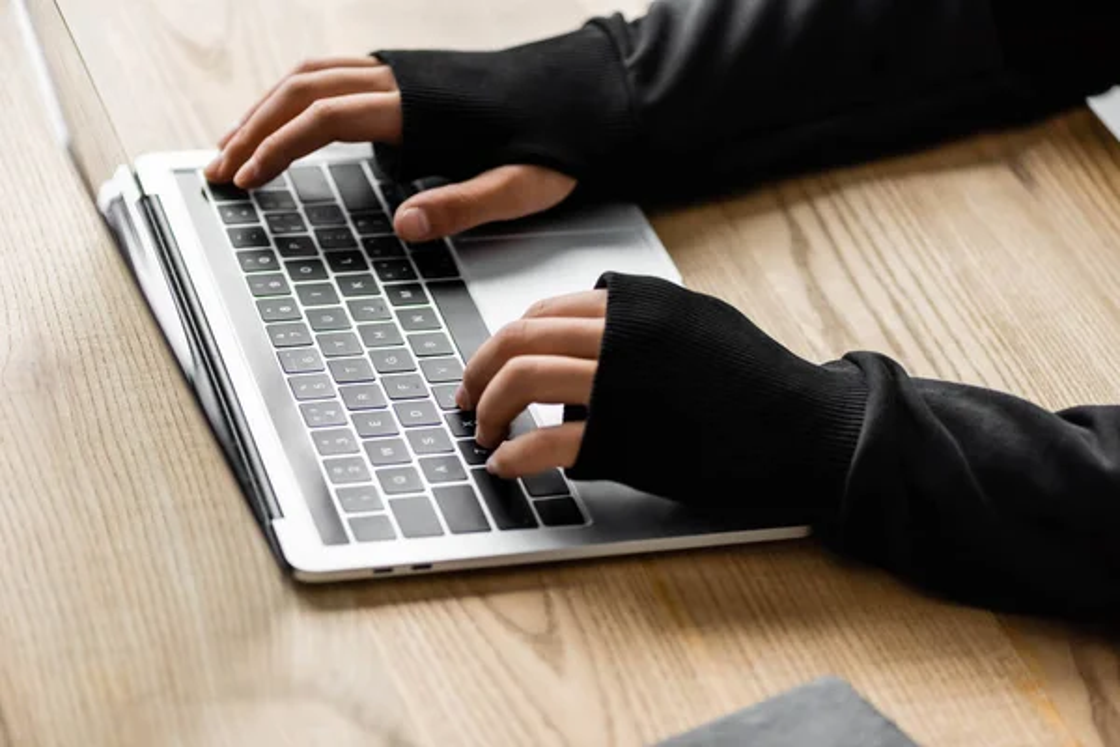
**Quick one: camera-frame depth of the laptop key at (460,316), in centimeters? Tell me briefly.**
Depth: 110.7cm.

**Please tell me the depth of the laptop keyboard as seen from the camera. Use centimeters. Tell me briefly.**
107.1cm, roughly.

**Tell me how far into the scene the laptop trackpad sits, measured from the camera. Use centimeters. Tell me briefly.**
114.8cm from the camera.

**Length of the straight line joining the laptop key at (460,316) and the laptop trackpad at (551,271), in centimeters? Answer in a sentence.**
The distance is about 6.1cm.

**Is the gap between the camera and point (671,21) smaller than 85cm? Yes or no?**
No

